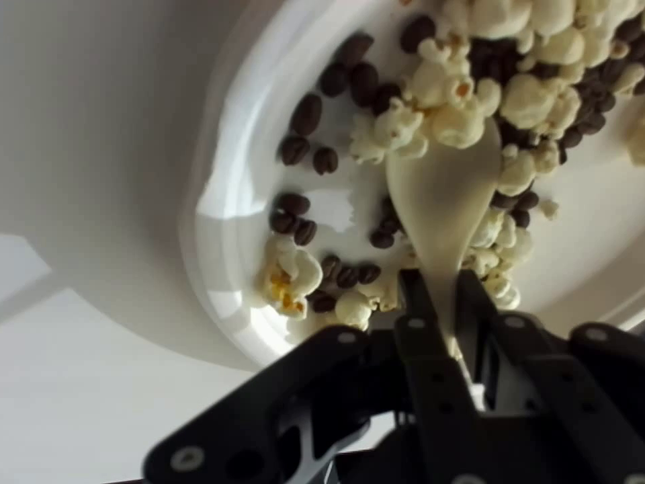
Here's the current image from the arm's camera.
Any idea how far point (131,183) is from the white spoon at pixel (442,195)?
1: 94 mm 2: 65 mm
1
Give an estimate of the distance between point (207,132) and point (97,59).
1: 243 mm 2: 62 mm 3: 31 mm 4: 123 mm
3
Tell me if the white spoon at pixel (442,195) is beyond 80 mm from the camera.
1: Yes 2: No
1
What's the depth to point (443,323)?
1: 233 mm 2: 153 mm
2
